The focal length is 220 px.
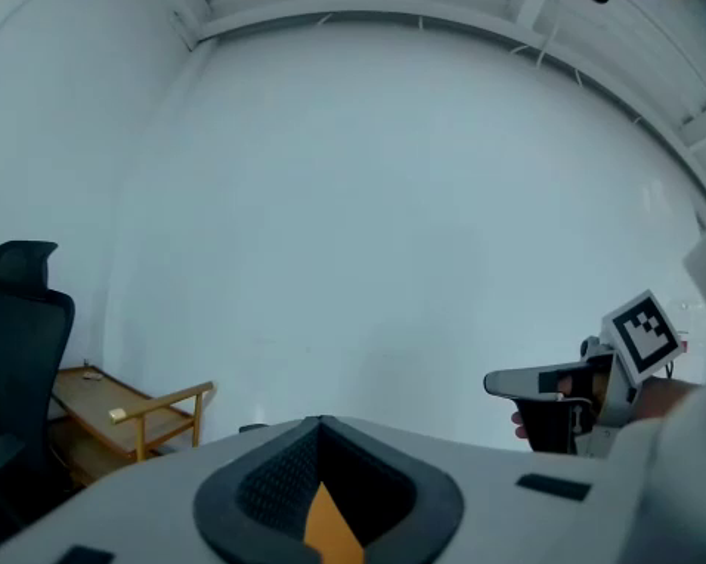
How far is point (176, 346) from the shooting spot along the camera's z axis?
0.629m

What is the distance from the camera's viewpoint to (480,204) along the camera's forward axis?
72.4 cm

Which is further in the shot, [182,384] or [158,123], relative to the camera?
[158,123]

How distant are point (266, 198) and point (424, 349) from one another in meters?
0.720

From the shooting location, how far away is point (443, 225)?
71.0 cm

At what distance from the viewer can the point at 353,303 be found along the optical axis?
0.670 meters

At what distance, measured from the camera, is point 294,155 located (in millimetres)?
756

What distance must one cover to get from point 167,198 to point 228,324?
2.069ft

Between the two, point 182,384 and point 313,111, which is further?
point 313,111

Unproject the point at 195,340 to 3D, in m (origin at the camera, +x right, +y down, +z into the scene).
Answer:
(-0.541, 0.197, 0.636)

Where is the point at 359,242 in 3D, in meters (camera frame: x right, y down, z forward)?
(0.022, -0.123, 0.700)

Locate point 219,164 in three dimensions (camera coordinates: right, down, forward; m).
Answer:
(-0.520, -0.491, 0.755)

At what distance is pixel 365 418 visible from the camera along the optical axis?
2.003 ft

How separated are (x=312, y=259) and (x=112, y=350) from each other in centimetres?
96.9

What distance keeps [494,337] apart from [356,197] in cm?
62.8

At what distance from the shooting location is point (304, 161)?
0.752m

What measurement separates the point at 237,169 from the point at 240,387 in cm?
80.8

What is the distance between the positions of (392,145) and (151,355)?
47.51 inches

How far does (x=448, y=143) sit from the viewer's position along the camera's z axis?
0.764 meters

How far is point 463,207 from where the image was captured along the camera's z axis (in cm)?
72.1
